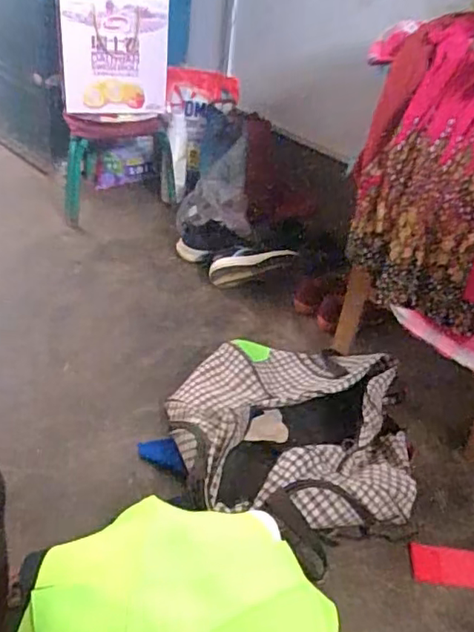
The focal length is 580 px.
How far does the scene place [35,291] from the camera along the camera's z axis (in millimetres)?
1529

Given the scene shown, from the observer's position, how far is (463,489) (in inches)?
46.01

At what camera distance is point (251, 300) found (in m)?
1.567

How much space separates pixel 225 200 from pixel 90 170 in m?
0.503

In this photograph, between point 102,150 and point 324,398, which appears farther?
point 102,150

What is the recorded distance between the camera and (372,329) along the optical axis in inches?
53.12

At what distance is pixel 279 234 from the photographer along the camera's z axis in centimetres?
168.1

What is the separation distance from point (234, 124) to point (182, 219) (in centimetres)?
33.6

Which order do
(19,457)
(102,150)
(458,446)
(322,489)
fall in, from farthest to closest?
(102,150)
(458,446)
(19,457)
(322,489)

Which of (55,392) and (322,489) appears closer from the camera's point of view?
(322,489)

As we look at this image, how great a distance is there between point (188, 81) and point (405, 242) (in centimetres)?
107.3

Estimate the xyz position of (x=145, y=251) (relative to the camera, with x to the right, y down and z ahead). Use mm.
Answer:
(-268, -189, 1702)

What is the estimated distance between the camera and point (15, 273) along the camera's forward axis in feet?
5.211

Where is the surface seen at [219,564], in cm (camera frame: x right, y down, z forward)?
(-1.9, 27.3, 64.3)

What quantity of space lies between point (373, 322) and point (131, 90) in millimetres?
1020

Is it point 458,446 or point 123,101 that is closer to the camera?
point 458,446

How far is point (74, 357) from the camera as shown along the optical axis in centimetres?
134.1

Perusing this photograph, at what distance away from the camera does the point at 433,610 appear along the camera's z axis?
978 mm

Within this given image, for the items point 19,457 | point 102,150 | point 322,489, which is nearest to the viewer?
point 322,489

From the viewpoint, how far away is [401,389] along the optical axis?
125.0cm

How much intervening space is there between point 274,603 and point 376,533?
0.496m

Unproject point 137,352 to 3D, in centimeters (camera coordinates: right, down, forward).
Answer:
(-23.8, 8.8, 140.2)

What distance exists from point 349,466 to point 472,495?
0.914 ft
